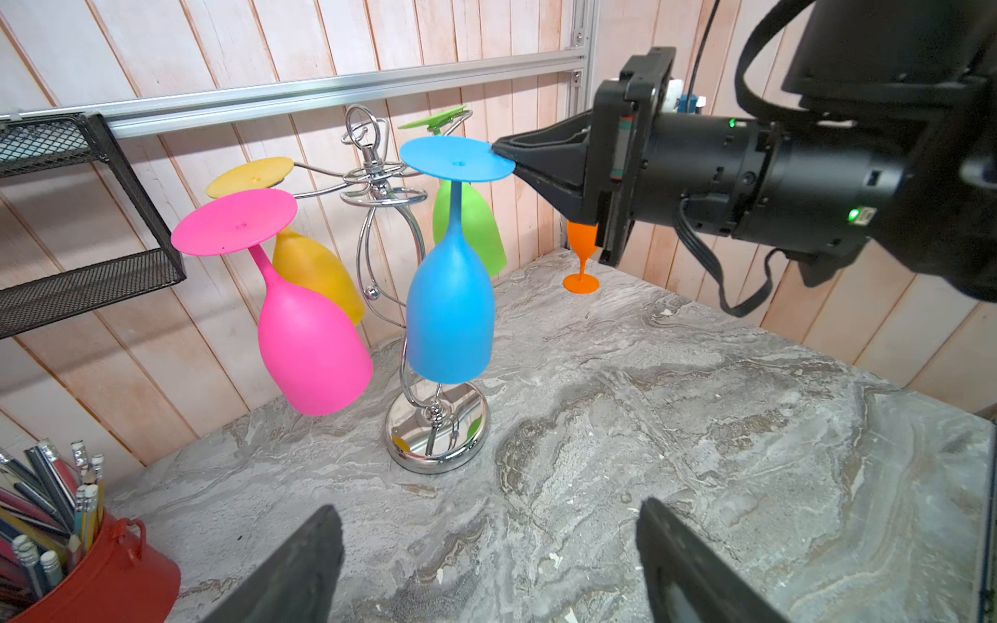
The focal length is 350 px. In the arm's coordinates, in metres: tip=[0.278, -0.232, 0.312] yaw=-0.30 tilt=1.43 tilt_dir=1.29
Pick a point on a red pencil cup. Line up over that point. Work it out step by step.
Red pencil cup: pixel (122, 585)
Spot straight below the gripper: below the image
Error right in the image ≈ -0.342 m
Error up in the image ≈ 0.083 m
Image right, in the arm's axes = (cos(yaw), sin(yaw)) = (cos(-0.30), sin(-0.30)) = (0.955, -0.296)
Image up, in the arm's axes = (-sin(yaw), cos(yaw)) = (0.296, 0.955)
Move = error right × image right + error up × image up = -0.342 × (0.955, -0.296) + 0.083 × (0.296, 0.955) = (-0.302, 0.180) m
New position = tip + move = (0.278, -0.232) + (-0.302, 0.180) = (-0.024, -0.052) m
Length of the move = √((-0.302)² + 0.180²) = 0.352 m
Lined up before moving (within 0.02 m)? 0.352 ≥ 0.02, so no
